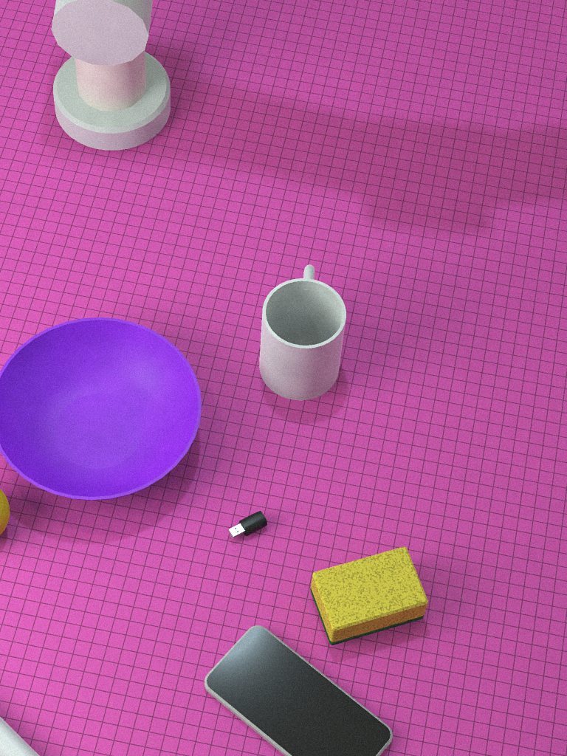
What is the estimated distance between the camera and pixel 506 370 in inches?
61.41

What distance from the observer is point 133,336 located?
1515 millimetres

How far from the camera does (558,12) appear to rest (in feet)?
5.921

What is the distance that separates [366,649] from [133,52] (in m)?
0.604

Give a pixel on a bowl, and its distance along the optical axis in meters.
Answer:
(97, 408), 1.514 meters

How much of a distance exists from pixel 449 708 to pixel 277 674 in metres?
0.148

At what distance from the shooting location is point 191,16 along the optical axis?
1778 mm

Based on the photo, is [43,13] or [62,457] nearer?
[62,457]

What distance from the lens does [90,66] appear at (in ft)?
5.277

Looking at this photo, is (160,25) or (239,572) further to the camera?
(160,25)

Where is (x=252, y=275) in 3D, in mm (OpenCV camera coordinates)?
(-30, -101, 1604)

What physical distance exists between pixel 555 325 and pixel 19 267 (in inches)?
20.62

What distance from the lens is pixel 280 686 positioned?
1377 mm

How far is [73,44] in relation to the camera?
155.6cm

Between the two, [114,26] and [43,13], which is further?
[43,13]

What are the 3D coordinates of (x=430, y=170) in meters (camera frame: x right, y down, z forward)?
(0.151, -0.213, 1.682)

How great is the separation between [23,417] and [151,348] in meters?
0.133

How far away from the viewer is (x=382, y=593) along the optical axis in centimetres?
139.5

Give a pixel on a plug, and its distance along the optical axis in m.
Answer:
(249, 525), 1.448 m
